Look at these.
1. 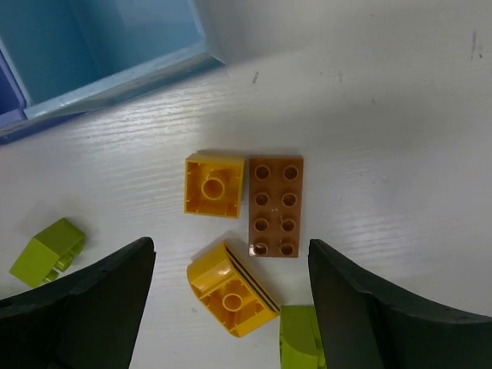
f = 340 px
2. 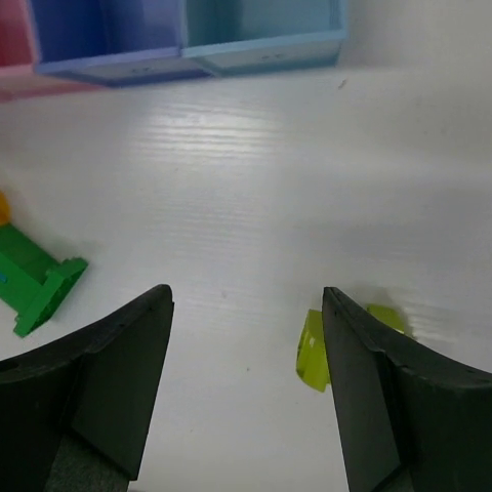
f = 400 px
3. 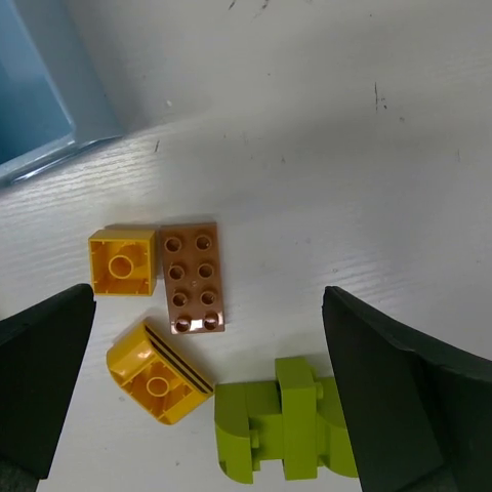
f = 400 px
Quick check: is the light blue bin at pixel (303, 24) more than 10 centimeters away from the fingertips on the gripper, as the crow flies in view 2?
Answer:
yes
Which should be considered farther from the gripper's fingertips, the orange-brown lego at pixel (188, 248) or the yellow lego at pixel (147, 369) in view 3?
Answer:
yellow lego
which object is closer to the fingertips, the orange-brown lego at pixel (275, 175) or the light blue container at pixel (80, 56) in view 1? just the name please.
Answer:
orange-brown lego
